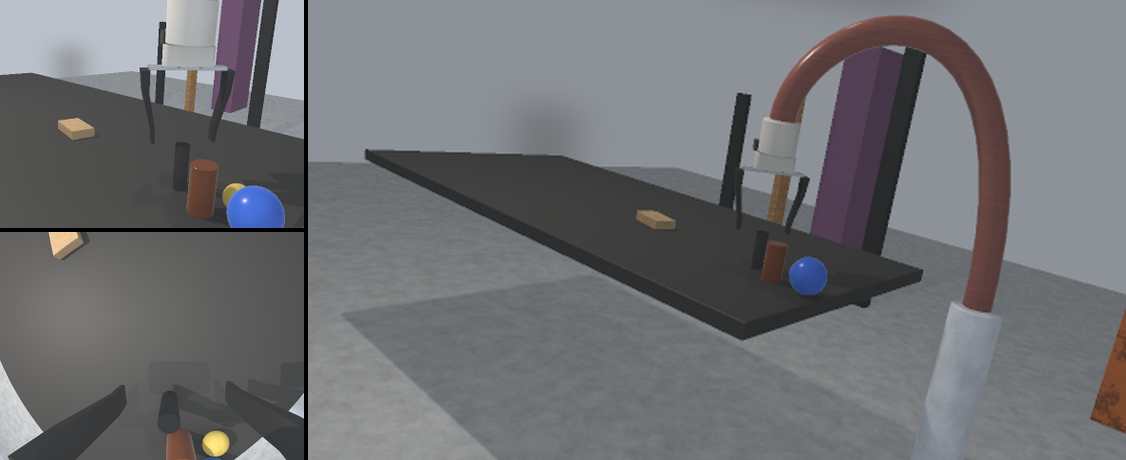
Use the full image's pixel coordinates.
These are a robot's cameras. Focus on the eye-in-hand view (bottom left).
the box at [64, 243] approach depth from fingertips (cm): 5.7
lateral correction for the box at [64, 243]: left
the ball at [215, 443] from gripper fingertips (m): 0.107
